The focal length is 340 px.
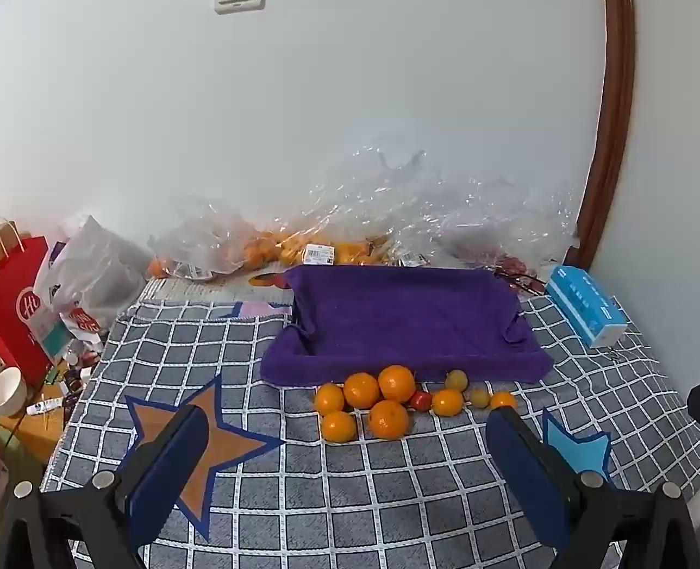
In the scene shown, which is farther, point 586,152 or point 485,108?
point 586,152

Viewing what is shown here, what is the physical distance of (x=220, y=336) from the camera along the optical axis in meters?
0.431

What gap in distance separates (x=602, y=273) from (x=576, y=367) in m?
0.420

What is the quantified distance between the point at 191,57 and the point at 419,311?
1.970 feet

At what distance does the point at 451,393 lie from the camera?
343 mm

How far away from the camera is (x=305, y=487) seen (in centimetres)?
26.1

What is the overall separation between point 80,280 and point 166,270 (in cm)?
19.1

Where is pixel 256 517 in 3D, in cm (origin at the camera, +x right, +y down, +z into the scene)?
(-8.2, 20.1, 23.2)

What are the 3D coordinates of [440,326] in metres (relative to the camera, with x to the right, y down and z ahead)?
(0.131, 0.059, 0.470)

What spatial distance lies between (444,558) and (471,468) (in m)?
0.102

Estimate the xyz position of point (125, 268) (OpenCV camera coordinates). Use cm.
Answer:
(-45.0, -4.2, 56.3)

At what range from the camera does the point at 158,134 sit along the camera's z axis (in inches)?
20.44

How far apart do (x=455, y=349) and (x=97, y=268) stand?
62.7 centimetres

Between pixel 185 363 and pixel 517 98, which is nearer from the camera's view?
pixel 185 363

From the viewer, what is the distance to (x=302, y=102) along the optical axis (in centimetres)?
53.1

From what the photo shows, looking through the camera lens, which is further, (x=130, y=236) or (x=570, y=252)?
(x=570, y=252)

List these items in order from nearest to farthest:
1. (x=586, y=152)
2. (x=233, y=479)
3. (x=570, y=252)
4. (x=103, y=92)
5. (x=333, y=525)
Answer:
(x=333, y=525) < (x=233, y=479) < (x=103, y=92) < (x=586, y=152) < (x=570, y=252)

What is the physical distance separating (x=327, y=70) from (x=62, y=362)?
0.828 metres

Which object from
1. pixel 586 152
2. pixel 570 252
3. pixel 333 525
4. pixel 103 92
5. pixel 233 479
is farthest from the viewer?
pixel 570 252

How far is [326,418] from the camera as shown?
0.313 m

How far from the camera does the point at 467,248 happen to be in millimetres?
549

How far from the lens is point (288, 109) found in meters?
0.536

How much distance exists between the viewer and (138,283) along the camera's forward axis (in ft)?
1.922
